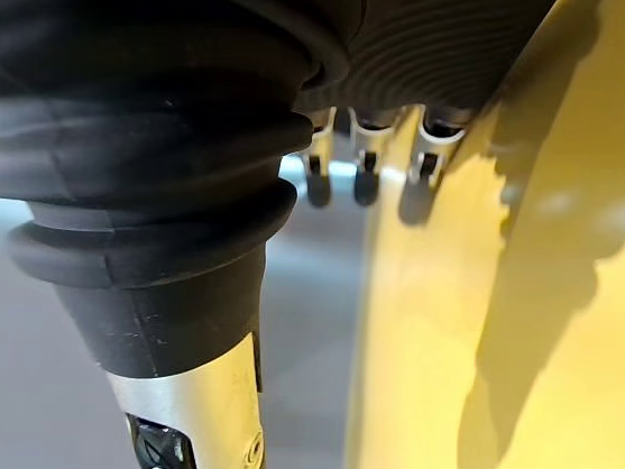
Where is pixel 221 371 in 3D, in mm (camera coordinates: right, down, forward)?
(-20, 31, 77)

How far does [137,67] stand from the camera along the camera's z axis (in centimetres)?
4.4

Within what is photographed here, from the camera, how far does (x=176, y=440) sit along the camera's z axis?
0.08m

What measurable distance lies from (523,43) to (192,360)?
0.09 meters

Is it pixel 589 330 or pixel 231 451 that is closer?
pixel 589 330

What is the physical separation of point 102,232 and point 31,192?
0.036ft

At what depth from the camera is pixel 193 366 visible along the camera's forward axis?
0.07m

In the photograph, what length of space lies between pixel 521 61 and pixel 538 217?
0.04m

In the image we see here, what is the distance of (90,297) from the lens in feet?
0.21

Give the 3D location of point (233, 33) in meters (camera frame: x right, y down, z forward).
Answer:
(-0.011, -0.028, 0.048)

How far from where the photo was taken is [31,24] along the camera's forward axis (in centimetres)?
3.9

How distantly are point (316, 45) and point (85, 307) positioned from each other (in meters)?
0.06

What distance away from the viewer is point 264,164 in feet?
0.20

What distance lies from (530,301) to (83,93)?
0.261 ft

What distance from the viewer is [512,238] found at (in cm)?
6.8

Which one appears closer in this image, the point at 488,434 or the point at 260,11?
the point at 260,11

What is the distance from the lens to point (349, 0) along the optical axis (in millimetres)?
54

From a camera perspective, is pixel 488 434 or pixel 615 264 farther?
pixel 488 434

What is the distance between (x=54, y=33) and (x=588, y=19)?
111 mm

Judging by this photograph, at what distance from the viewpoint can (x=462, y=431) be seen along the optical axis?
81mm

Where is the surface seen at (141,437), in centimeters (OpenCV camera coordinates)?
(-4.0, 4.7, 8.0)
